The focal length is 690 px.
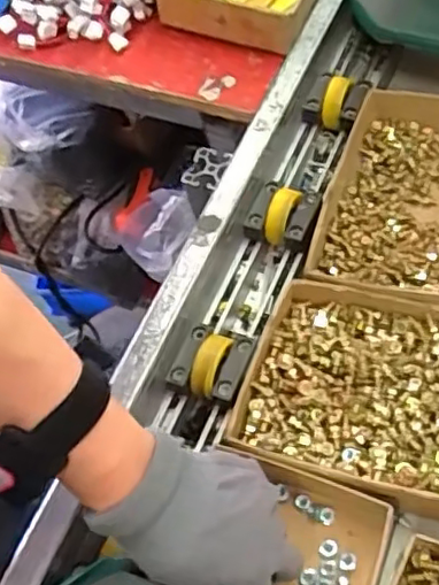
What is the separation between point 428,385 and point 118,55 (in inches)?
16.93

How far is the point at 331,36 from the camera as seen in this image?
69.2 cm

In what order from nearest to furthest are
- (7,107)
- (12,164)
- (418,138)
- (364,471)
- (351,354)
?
(364,471)
(351,354)
(418,138)
(7,107)
(12,164)

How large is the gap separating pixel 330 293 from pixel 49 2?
15.39 inches

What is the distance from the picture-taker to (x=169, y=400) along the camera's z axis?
0.52 m

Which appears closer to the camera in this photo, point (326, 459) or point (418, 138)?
point (326, 459)

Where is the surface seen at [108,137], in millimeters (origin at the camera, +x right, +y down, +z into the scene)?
(-156, -225, 1067)

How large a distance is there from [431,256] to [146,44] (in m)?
0.34

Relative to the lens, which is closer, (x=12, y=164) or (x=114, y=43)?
(x=114, y=43)

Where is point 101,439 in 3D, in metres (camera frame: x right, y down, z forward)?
(-0.059, 0.077, 0.365)

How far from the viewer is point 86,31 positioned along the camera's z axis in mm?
693

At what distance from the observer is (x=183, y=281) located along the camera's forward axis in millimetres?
520

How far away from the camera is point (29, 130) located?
3.043ft

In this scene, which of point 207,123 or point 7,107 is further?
point 7,107

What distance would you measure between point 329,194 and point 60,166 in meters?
0.57

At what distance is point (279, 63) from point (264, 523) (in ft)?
1.43

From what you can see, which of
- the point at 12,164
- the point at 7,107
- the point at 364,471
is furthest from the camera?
the point at 12,164

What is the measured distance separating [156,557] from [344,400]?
18.7 centimetres

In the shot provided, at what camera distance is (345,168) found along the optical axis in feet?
2.06

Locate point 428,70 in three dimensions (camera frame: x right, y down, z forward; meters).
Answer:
(0.216, -0.227, 0.701)

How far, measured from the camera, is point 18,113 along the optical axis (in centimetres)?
90.3

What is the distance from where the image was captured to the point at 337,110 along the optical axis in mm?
640

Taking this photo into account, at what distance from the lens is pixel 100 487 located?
361 mm
